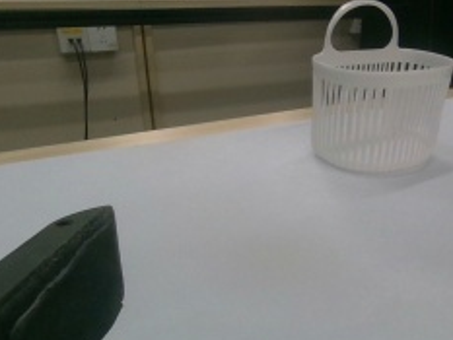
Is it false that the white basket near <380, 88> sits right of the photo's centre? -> no
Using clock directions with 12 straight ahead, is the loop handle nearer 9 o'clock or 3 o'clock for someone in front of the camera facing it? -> 9 o'clock
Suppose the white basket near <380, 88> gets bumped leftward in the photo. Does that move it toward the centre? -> yes
